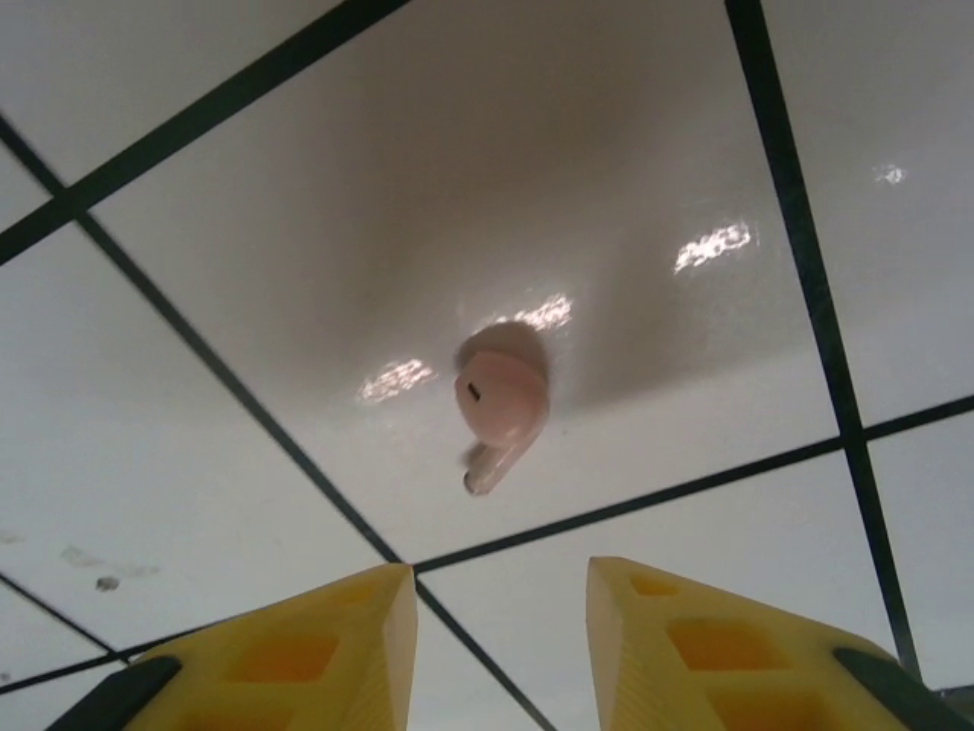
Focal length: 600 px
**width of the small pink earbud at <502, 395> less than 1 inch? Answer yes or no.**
Yes.

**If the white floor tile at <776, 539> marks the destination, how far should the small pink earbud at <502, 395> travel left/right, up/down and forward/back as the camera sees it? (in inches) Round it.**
Right by 2 inches, down by 1 inch, forward by 1 inch.

